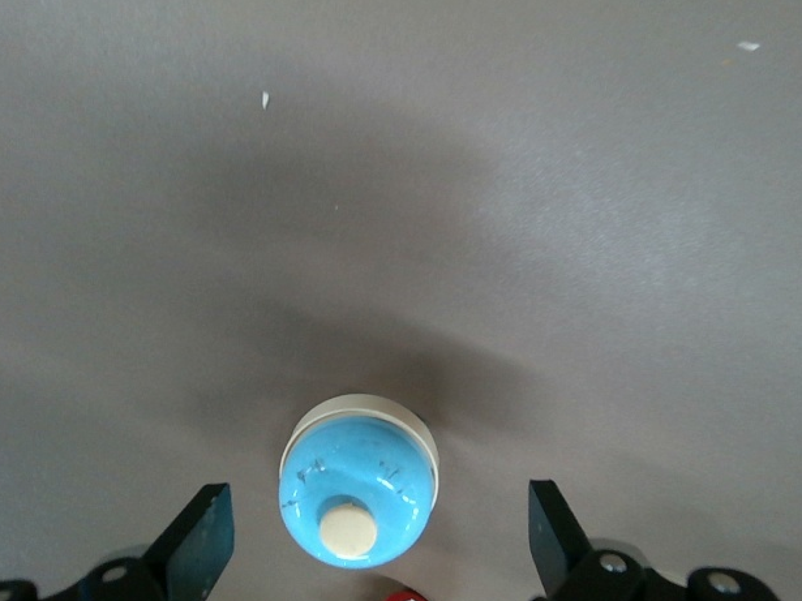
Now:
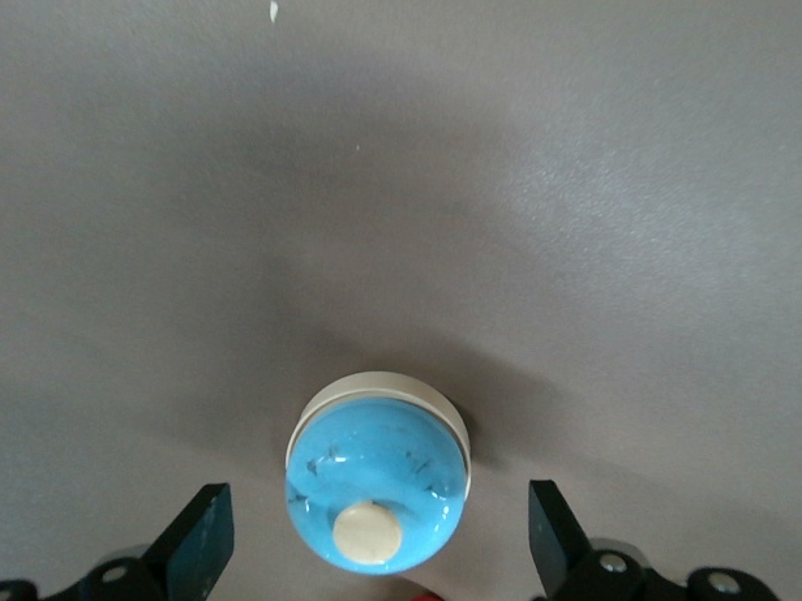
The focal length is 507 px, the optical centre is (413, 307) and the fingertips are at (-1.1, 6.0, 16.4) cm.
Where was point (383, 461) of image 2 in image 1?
[361, 470]
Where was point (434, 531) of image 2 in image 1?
[406, 530]
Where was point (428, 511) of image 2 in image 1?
[400, 512]
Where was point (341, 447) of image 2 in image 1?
[325, 459]
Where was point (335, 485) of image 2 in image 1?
[321, 491]
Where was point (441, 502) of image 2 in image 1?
[411, 505]
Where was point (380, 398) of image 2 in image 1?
[359, 417]
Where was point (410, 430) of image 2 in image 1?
[383, 443]
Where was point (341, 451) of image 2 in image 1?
[325, 462]
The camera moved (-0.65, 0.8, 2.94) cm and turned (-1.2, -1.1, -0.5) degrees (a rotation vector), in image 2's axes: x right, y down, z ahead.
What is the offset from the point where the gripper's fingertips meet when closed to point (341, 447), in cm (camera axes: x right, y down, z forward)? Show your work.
Match in image 1: (325, 459)
Lens distortion: small
Corrected for the turn = (325, 459) rotated by (1.2, 1.1, 0.5) degrees = (334, 446)
Shift in x = 334 - 341 = -7 px, too small to triangulate
Estimated depth: about 14.9 cm
Right of the camera = (x - centre x) * depth / focal length = (341 - 413) * 14.9 / 507 = -2.1 cm
Down from the camera = (y - centre y) * depth / focal length = (447 - 307) * 14.9 / 507 = 4.1 cm
Offset = (right, down, depth) - fingertips = (-2.1, 4.1, 14.9) - (-1.1, 6.0, 16.4) = (-1.0, -1.9, -1.5) cm
Between the fingers? no
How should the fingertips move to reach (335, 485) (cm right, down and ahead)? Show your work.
Match in image 1: (321, 491)
Lens distortion: small
Corrected for the turn = (321, 491) rotated by (1.2, 1.1, 0.5) degrees = (330, 478)
Shift in y = 478 - 485 = -7 px, too small to triangulate
Estimated depth: about 14.7 cm
Right of the camera = (x - centre x) * depth / focal length = (335 - 413) * 14.7 / 507 = -2.3 cm
Down from the camera = (y - centre y) * depth / focal length = (485 - 307) * 14.7 / 507 = 5.2 cm
Offset = (right, down, depth) - fingertips = (-2.3, 5.2, 14.7) - (-1.1, 6.0, 16.4) = (-1.2, -0.8, -1.7) cm
Between the fingers? yes
